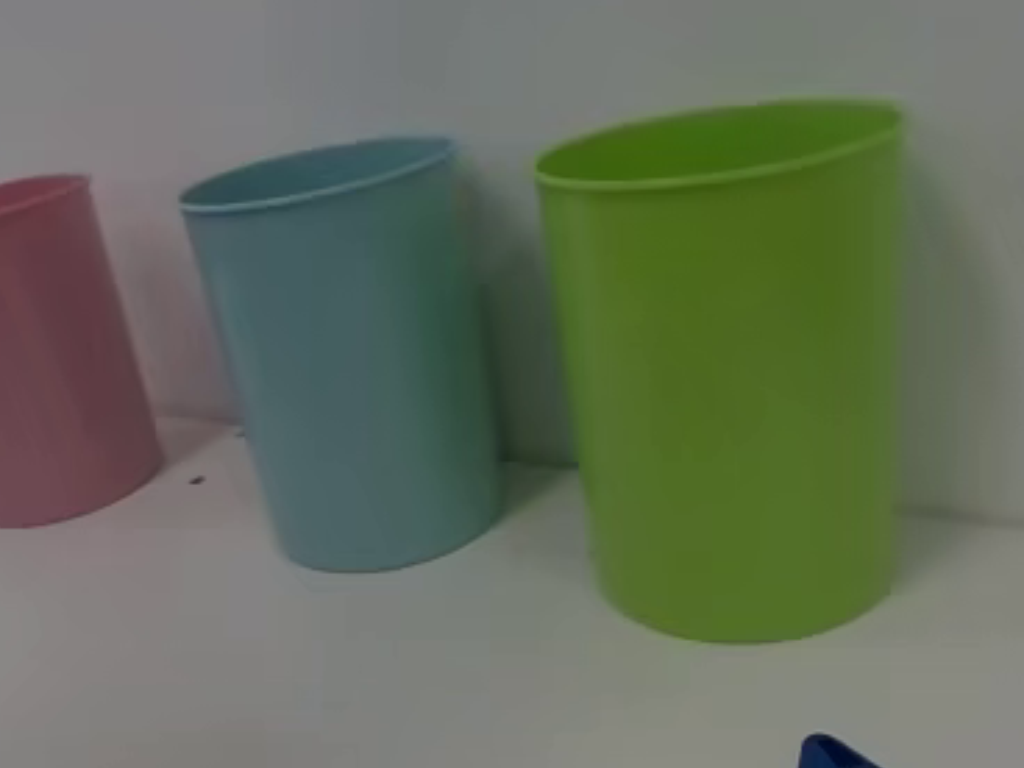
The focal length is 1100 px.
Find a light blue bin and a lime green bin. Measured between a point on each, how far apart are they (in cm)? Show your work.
Light blue bin: at (352, 354), depth ≈ 56.1 cm
Lime green bin: at (727, 365), depth ≈ 43.3 cm
Offset across the image ≈ 15.4 cm
Depth offset = 56.1 - 43.3 = 12.8 cm
Total distance = √(offset across the image² + depth offset²) = √(15.4² + 12.8²) = 20.0 cm
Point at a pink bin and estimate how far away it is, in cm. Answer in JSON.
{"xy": [9, 349], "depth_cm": 70.2}
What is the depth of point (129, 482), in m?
0.800
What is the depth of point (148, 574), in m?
0.683
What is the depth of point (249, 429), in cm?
61.5
